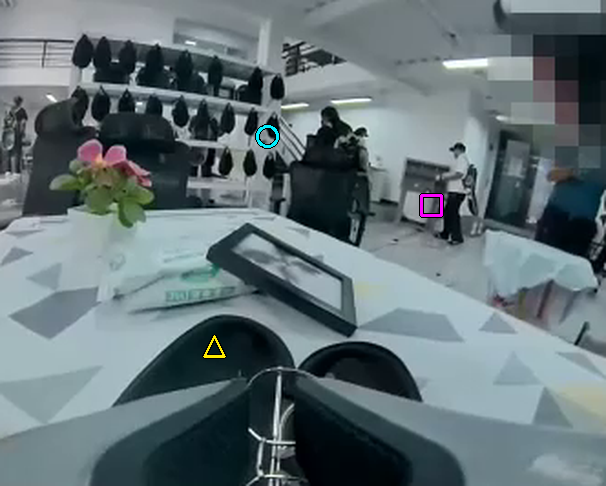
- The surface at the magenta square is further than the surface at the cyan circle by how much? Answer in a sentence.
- Along the optical axis, the surface at the magenta square is offset behind the surface at the cyan circle by 2.31 meters.
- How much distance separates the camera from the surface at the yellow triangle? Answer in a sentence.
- The distance between the camera and the surface at the yellow triangle comes out to 0.17 meters.
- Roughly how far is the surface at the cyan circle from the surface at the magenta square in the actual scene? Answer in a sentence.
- From the surface at the cyan circle to the surface at the magenta square it is 3.71 meters.
